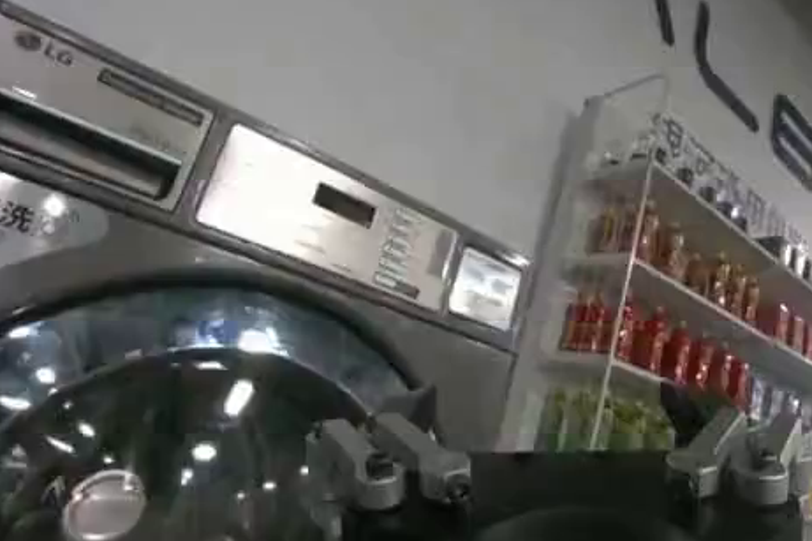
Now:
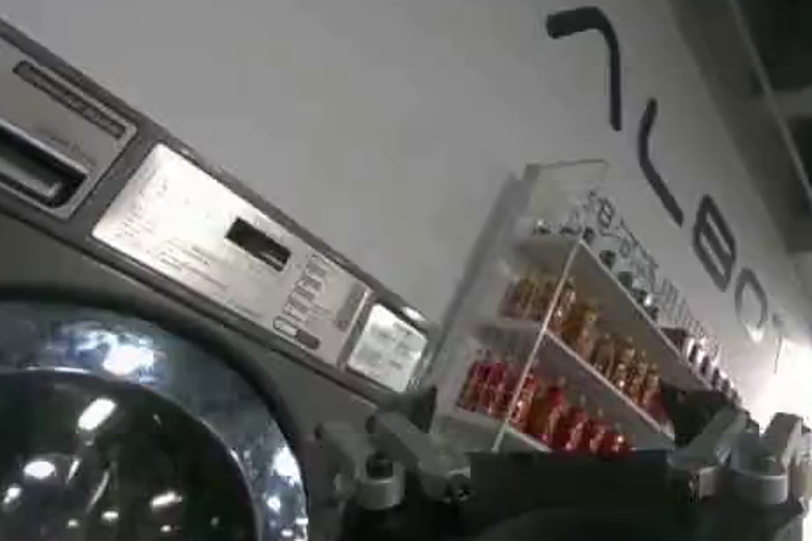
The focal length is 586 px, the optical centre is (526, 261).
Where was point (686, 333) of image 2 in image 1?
[781, 241]
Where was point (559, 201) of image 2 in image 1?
[624, 129]
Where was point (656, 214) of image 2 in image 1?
[727, 124]
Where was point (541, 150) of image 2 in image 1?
[596, 79]
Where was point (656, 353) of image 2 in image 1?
[753, 265]
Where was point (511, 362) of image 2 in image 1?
[606, 297]
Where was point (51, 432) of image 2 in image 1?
[205, 406]
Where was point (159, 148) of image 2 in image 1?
[236, 129]
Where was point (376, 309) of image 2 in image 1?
[466, 252]
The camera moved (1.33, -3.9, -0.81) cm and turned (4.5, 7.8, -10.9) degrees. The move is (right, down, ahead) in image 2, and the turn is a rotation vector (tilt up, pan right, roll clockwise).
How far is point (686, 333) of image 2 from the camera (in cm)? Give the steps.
Match in image 1: (781, 241)
Lens distortion: small
With the camera's turn undone = (781, 241) rotated by (-4.5, -7.8, 10.9) degrees = (687, 326)
Parallax in y = 326 - 333 = -7 px, too small to triangulate
Depth by eye ~ 271.1 cm
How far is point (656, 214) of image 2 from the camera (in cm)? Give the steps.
Match in image 1: (727, 124)
Lens distortion: small
With the camera's turn undone = (727, 124) rotated by (-4.5, -7.8, 10.9) degrees = (656, 207)
Parallax in y = 207 - 214 = -7 px, too small to triangulate
Depth by eye ~ 305.1 cm
